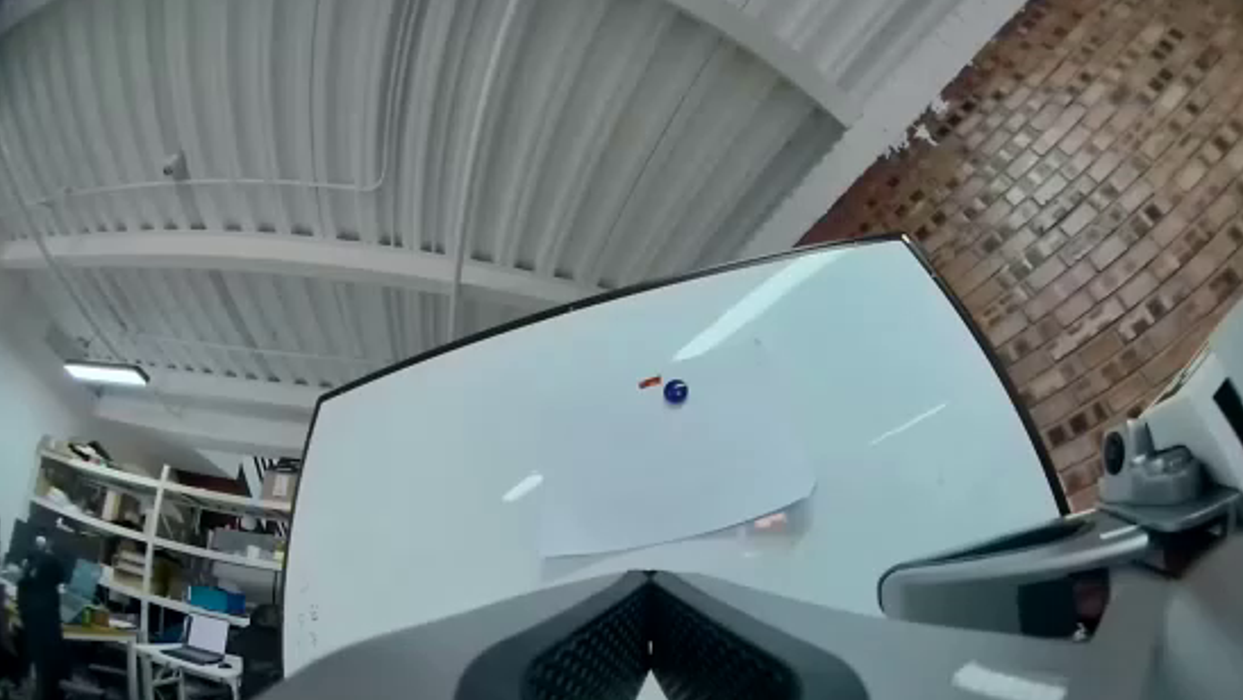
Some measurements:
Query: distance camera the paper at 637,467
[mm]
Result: Estimated at 382 millimetres.
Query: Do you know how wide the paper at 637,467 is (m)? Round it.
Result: 0.21 metres
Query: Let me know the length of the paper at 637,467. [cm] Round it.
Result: Around 30 centimetres, longest side.
